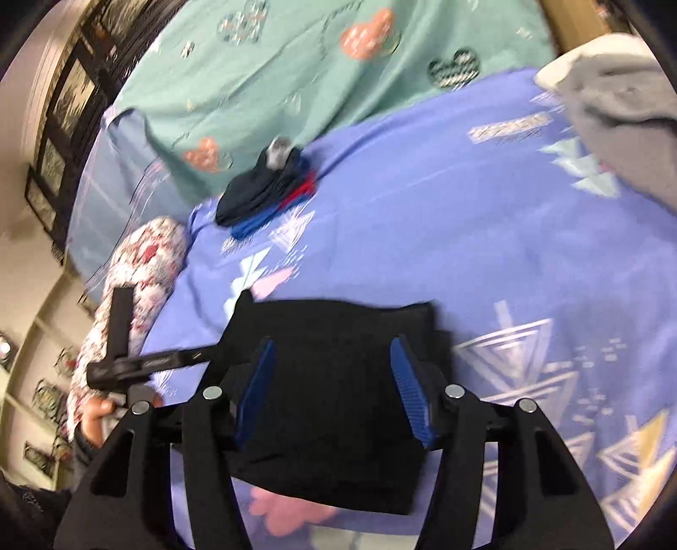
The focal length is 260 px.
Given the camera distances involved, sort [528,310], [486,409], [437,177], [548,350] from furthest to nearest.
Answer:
[437,177]
[528,310]
[548,350]
[486,409]

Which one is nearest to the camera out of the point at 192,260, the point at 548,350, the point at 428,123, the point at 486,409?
the point at 486,409

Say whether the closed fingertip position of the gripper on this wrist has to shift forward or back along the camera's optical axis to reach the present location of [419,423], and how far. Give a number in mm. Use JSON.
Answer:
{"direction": "back", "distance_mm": 56}

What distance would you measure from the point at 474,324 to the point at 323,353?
139 mm

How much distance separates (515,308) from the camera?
182 mm

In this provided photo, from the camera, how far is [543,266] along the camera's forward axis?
18.5 centimetres

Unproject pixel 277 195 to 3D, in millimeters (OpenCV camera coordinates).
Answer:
(-120, -168, 508)

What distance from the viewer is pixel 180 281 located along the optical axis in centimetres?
67.0

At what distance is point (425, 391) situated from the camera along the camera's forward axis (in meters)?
0.079

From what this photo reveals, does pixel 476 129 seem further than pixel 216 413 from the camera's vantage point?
Yes

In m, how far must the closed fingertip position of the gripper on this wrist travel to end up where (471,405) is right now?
0.075

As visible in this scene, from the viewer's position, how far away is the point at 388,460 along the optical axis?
149 millimetres

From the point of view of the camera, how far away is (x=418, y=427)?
0.240 ft

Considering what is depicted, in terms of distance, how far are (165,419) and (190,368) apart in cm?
40.8

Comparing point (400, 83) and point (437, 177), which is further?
point (400, 83)

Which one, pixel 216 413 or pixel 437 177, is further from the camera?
pixel 437 177

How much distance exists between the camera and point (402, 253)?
11.83 inches

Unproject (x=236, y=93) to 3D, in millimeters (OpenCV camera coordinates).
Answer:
(-269, -497, 536)

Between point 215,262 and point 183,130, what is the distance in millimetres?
453

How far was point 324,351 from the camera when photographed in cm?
23.6

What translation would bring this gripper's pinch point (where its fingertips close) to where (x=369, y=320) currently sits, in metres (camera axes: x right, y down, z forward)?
(0.030, 0.004, 0.111)

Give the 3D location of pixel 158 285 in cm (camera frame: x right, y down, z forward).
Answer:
(-54.9, 2.6, 66.8)

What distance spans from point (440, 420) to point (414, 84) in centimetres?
71.6

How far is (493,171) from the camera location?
0.984 feet

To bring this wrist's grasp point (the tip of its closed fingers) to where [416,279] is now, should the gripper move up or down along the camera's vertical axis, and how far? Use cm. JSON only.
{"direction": "up", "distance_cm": 3.3}

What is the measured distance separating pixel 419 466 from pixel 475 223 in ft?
0.836

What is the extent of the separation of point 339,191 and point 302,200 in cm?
9.4
